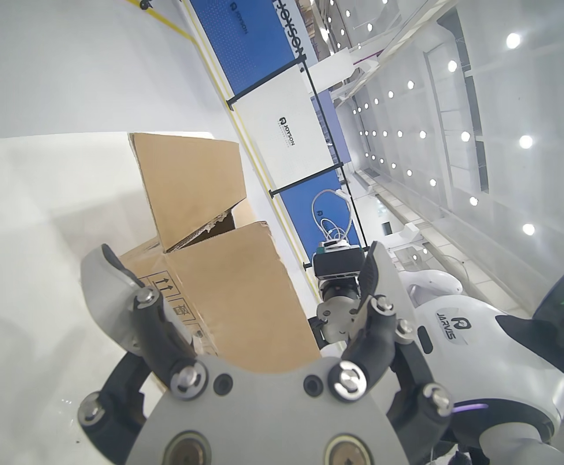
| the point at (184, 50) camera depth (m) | 2.2 |
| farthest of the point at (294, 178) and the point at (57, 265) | point at (294, 178) |
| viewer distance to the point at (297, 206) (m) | 3.4 |
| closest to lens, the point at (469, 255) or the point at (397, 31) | point at (397, 31) |
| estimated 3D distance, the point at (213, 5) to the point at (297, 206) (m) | 2.8 |
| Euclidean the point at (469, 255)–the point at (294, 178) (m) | 5.1 |
